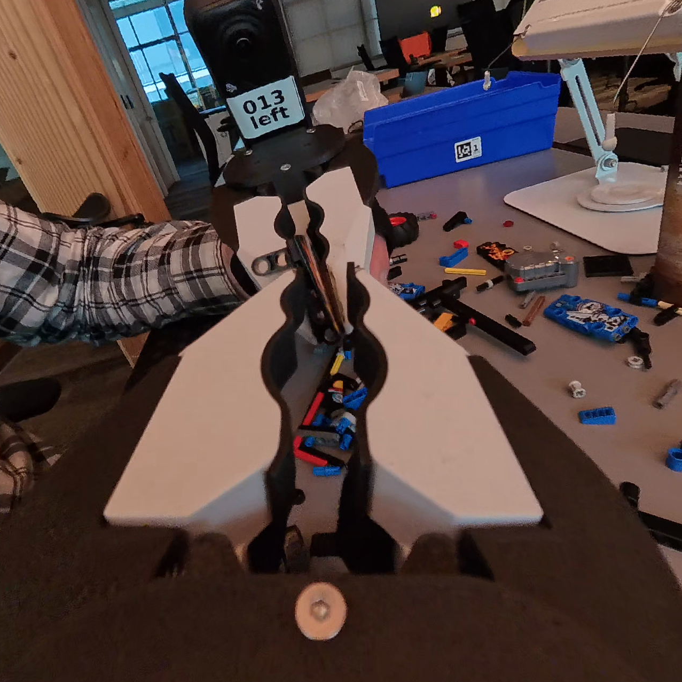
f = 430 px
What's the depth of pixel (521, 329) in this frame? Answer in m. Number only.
0.326
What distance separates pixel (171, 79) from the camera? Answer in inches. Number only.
86.6
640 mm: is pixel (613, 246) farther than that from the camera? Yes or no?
No.
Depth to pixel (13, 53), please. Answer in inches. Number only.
24.8
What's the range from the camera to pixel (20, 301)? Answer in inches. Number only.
14.3
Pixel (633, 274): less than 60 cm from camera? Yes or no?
Yes.
